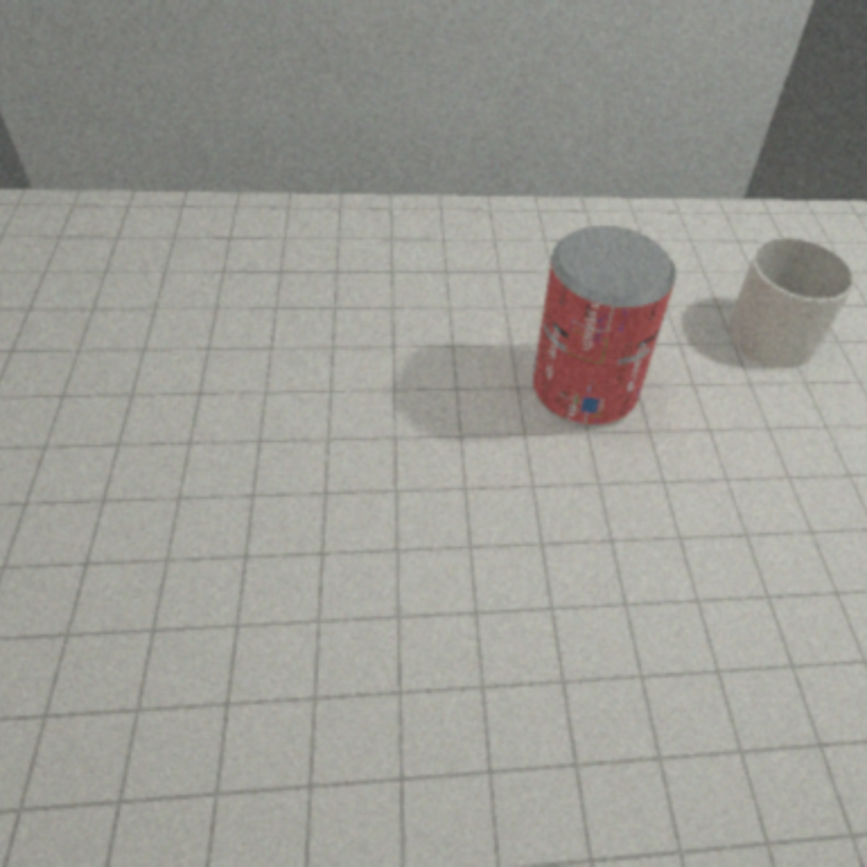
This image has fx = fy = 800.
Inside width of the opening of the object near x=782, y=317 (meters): 0.07
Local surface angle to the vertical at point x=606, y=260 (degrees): 90
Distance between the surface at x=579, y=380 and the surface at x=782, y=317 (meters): 0.16
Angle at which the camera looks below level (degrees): 50
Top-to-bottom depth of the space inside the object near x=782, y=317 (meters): 0.06
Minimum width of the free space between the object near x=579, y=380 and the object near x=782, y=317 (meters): 0.09
